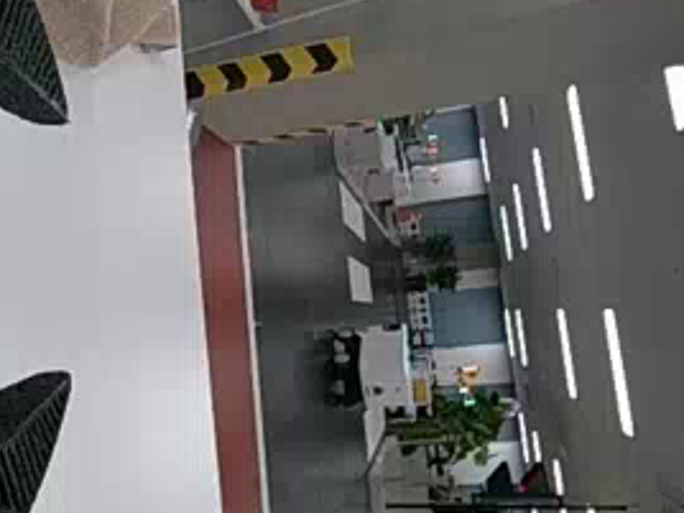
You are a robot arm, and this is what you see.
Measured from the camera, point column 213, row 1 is 7 ft away.
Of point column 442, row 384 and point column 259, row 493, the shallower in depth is point column 259, row 493.
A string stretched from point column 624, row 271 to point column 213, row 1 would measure 15 ft.
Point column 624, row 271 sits 18 ft from the camera.
